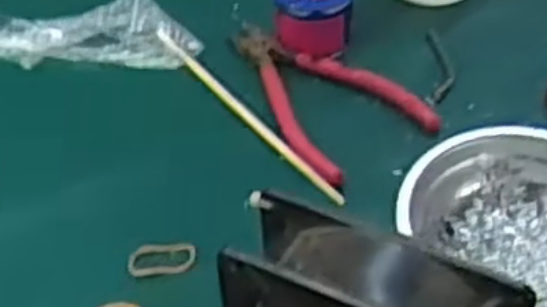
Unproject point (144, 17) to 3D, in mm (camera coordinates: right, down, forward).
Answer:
(-85, -90, 660)

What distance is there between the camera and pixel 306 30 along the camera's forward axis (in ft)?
2.096

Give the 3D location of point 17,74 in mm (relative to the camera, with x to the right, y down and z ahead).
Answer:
(-162, -50, 645)

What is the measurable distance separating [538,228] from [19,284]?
10.90 inches

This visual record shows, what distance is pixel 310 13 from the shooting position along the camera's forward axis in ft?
2.043

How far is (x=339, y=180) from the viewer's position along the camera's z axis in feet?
1.853

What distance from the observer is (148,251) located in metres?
0.540

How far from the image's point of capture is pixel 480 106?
61.7cm

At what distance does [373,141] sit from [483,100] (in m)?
0.079

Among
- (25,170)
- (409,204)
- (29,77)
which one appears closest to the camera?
(409,204)

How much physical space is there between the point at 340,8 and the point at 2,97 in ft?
0.711

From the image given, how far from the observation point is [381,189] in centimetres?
56.8

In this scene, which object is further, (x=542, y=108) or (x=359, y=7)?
(x=359, y=7)

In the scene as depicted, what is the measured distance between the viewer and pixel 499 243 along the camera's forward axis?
0.534m

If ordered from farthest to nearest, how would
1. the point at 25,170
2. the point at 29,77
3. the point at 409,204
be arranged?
the point at 29,77
the point at 25,170
the point at 409,204

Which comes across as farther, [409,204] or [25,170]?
[25,170]

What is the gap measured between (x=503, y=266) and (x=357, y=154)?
117 millimetres

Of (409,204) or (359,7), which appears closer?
(409,204)

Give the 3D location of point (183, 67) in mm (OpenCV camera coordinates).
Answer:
(-58, -55, 644)

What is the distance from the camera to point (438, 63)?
64.3 cm

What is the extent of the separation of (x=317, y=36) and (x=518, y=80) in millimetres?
135

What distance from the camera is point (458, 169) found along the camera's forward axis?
0.548 meters

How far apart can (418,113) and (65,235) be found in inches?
8.60
